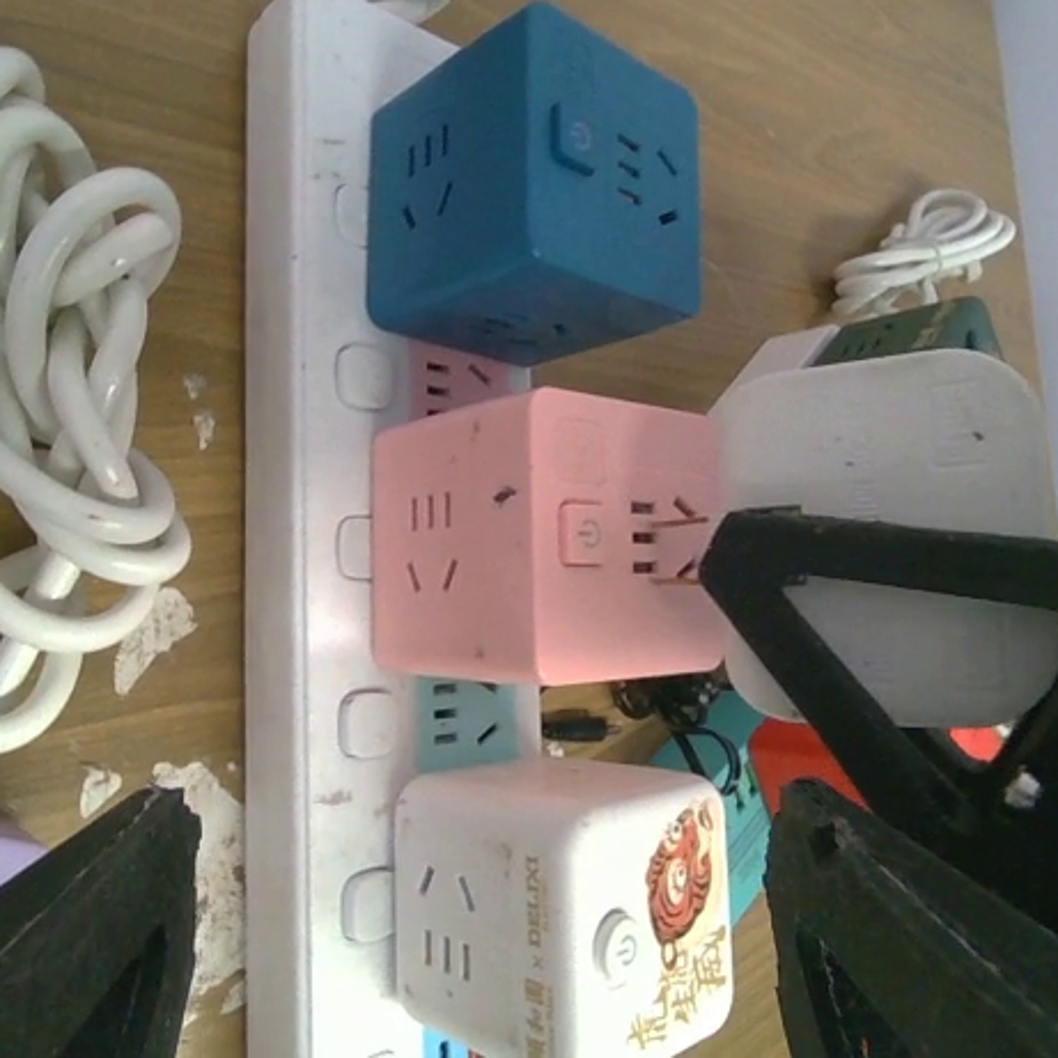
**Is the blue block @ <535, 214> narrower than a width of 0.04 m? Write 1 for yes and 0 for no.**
0

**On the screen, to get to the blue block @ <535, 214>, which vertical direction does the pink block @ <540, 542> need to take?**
up

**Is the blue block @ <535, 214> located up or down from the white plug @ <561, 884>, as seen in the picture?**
up

